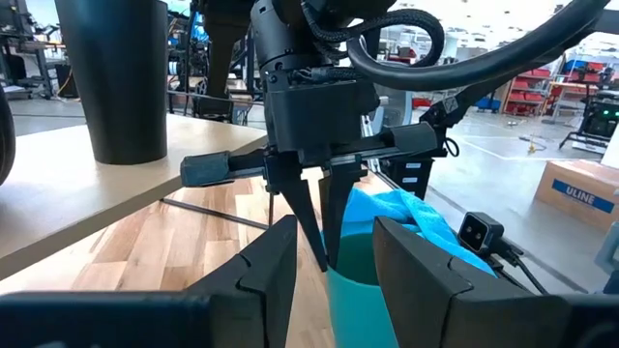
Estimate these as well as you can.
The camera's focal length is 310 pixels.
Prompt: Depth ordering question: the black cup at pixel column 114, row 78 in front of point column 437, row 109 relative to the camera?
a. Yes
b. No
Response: a

